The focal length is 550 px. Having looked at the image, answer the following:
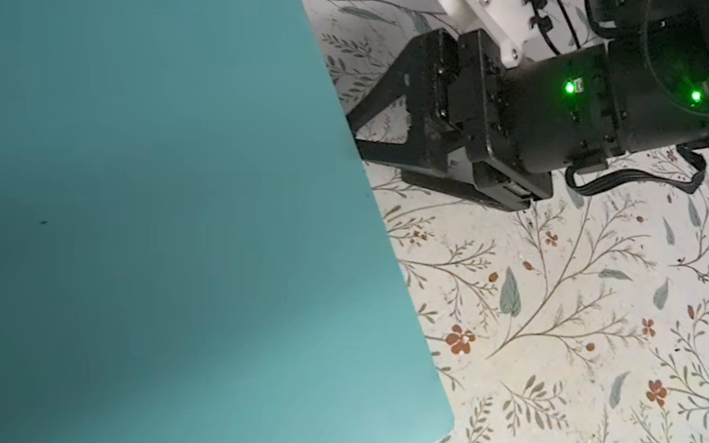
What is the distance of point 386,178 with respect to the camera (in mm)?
380

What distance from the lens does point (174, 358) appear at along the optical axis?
0.786ft

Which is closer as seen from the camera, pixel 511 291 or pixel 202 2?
pixel 202 2

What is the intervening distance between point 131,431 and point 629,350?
1.036 ft

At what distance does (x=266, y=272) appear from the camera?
10.05 inches

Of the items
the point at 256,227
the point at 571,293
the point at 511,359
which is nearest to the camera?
the point at 256,227

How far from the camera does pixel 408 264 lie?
1.186 ft

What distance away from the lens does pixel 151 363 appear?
238 millimetres

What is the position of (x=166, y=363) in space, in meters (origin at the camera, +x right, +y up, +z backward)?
(-0.065, -0.049, -0.238)

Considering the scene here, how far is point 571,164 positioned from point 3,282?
235mm

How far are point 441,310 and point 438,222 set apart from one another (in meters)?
0.058

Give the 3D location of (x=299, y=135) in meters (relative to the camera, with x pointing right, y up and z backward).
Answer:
(-0.023, 0.038, -0.277)

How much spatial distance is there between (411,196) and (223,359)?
0.175 metres

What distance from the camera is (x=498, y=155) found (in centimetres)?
26.1

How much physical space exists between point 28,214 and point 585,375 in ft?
1.033

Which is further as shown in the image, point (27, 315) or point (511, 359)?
point (511, 359)

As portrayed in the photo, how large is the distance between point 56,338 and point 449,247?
21.4 centimetres

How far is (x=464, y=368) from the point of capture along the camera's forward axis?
13.55 inches

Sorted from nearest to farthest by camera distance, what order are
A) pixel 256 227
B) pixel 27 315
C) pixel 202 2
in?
pixel 27 315 → pixel 256 227 → pixel 202 2

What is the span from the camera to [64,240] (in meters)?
0.243

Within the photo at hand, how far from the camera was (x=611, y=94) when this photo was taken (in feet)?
0.798

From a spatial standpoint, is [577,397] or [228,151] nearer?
[228,151]

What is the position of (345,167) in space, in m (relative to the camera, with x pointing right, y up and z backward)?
(-0.002, 0.024, -0.277)
